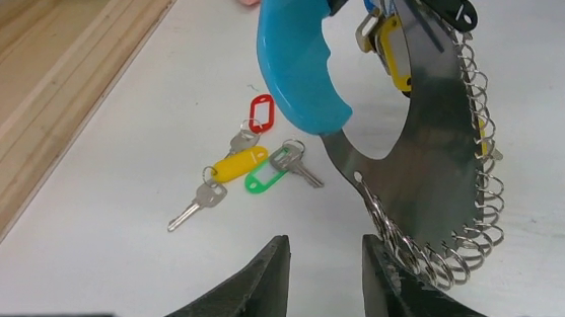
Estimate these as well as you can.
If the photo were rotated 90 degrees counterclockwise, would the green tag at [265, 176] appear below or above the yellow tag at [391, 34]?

below

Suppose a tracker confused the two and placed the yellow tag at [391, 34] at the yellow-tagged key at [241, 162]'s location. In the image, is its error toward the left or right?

left

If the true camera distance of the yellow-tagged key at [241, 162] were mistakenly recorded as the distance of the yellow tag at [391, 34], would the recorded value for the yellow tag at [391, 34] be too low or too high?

too high

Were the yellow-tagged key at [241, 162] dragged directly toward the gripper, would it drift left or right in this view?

right

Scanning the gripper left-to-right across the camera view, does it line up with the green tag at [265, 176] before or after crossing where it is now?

before

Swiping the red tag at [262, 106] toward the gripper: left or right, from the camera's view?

right

